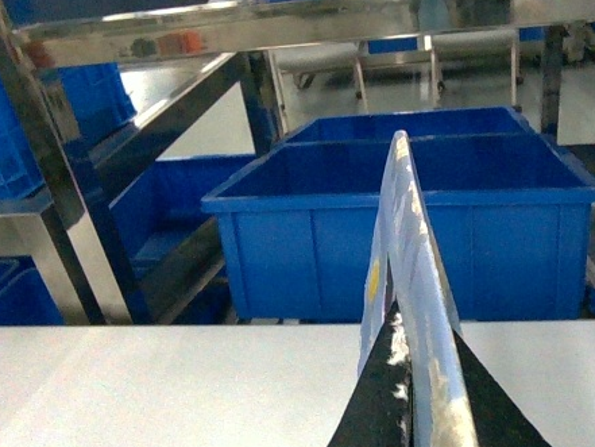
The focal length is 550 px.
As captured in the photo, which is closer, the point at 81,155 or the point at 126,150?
the point at 81,155

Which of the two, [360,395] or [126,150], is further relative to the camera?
[126,150]

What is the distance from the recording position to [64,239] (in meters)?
0.689

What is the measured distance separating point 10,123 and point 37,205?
0.403 ft

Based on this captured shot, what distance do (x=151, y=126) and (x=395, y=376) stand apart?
34.17 inches

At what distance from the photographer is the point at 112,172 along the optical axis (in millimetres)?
792

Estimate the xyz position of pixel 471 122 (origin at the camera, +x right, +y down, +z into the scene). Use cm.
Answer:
(38.5, -22.5, 115.9)

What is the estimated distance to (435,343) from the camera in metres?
0.080

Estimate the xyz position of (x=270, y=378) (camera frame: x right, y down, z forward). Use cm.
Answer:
(-2.7, 16.1, 57.7)

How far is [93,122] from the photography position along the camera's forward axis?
0.854m

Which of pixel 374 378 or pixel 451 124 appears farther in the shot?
pixel 451 124

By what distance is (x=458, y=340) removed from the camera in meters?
0.081

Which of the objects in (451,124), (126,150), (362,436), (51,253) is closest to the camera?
(362,436)

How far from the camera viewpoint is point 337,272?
683mm

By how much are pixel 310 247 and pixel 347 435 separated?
2.004 ft

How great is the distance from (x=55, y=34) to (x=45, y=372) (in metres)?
0.371

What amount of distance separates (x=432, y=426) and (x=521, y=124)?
39.77 inches

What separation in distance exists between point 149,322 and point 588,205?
0.568 meters

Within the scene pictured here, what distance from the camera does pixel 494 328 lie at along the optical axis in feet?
1.849

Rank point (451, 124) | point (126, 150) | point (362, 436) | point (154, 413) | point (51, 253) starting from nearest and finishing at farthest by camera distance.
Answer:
point (362, 436)
point (154, 413)
point (51, 253)
point (126, 150)
point (451, 124)

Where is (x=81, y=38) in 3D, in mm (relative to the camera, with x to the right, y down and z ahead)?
(-203, -176, 531)

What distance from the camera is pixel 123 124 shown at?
0.915 metres

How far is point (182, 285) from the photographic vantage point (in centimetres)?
91.4
